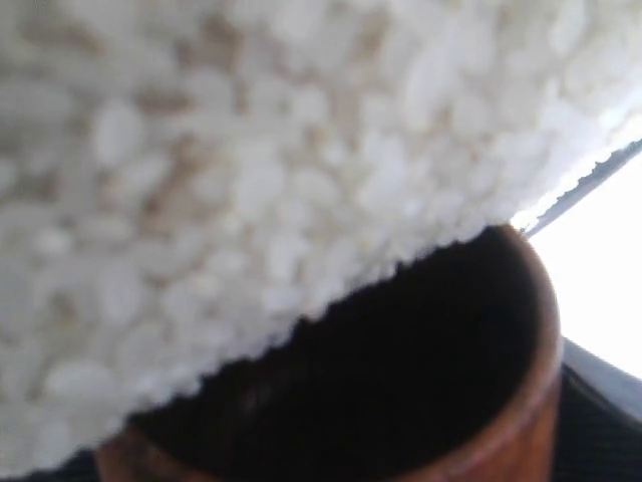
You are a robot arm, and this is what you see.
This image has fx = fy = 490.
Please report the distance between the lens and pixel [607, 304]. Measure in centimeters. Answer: 34.9 centimeters
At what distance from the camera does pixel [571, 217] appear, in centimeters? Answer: 36.1 centimeters
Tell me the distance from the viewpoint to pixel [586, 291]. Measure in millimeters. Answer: 358 millimeters
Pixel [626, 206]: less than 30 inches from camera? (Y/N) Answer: Y
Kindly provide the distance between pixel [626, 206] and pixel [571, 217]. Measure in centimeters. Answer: 3.6 centimeters
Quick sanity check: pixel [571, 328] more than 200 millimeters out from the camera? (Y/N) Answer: Y
